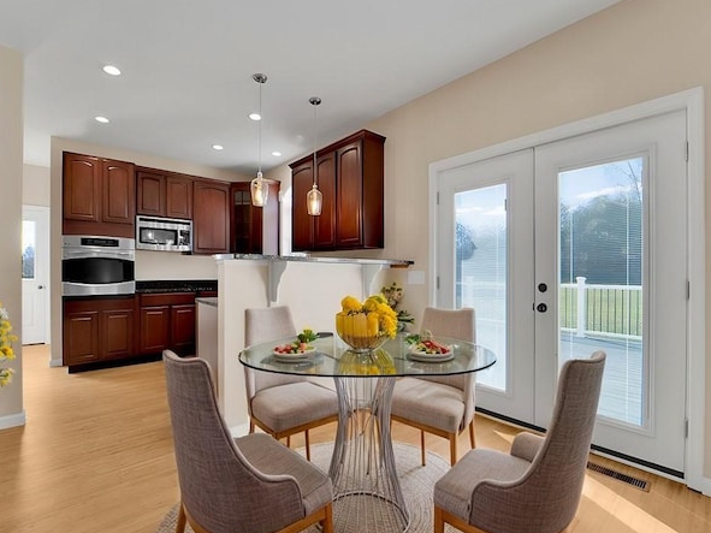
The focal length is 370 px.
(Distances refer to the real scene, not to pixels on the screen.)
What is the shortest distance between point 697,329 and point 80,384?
5.10 metres

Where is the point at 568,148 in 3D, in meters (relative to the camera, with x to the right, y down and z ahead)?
(1.43, -0.79, 2.53)

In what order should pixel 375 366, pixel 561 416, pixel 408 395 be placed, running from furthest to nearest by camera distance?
pixel 408 395 > pixel 375 366 > pixel 561 416

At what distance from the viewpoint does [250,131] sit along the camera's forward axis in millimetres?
4307

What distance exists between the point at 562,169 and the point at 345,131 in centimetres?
249

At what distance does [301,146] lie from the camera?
478cm

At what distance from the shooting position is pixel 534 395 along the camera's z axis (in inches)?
106

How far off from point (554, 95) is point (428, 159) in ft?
3.55

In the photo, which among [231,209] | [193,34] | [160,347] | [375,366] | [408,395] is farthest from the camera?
[231,209]

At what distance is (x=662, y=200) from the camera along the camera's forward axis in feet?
7.01

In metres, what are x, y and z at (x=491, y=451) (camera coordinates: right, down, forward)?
(0.54, 0.73, 1.47)

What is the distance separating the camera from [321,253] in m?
4.82

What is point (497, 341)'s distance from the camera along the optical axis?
2.93m

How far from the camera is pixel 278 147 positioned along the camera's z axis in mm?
4830

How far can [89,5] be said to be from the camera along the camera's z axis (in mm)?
2312

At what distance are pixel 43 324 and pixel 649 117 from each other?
791 cm

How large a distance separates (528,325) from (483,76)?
1981mm

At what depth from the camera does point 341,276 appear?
3.23 m

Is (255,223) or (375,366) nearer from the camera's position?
(375,366)

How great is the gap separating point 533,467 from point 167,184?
17.4 ft

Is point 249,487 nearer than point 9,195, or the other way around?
point 249,487

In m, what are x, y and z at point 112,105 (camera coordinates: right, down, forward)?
(-2.40, -1.59, 3.64)
